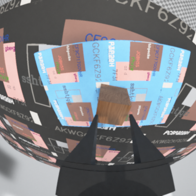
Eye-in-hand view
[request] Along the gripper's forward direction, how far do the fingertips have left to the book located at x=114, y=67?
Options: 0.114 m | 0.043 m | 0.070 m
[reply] 0.043 m
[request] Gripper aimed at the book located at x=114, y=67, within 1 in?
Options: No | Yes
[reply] No
